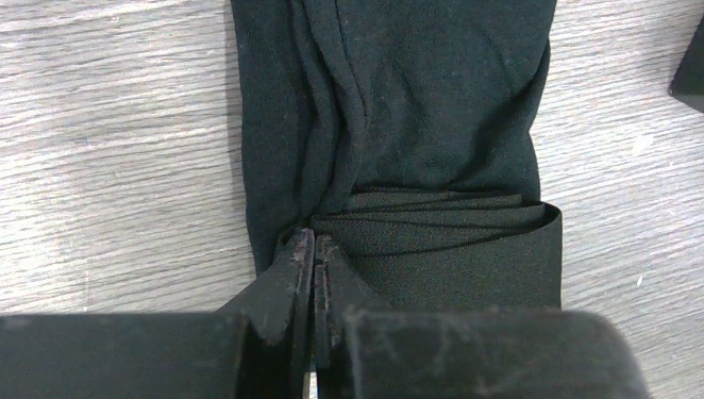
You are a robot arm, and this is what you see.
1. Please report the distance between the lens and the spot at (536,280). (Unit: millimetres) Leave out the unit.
158
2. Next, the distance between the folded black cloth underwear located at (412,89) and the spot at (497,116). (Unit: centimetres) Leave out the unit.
3.2
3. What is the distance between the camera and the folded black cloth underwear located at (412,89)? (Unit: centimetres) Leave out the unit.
14.1
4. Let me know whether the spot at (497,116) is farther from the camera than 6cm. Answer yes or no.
yes
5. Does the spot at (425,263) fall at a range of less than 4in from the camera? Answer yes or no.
no
